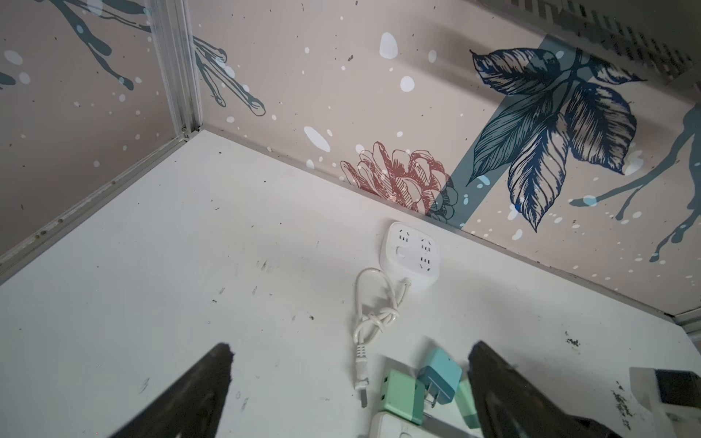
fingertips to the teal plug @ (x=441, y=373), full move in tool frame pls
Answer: 4.7 inches to the right / 8.6 inches down / 5.1 inches forward
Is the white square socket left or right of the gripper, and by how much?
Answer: 4.2 inches to the right
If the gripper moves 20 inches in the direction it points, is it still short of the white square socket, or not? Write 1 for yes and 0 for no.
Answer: 0
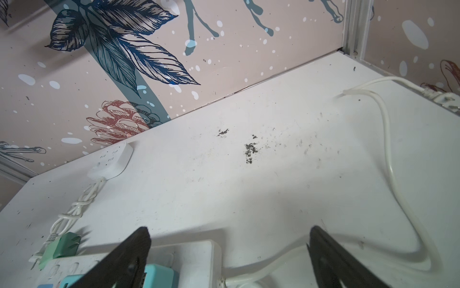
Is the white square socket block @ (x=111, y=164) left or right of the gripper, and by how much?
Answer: 11.4 inches to the left
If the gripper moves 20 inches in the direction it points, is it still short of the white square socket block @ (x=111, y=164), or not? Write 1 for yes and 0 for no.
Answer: 0
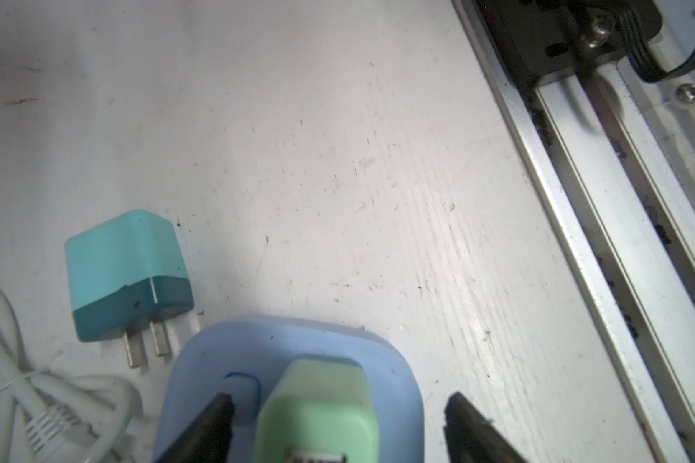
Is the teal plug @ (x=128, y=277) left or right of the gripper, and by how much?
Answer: 3.4 inches to the left
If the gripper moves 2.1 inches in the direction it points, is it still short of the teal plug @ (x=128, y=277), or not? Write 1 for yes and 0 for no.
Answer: 0
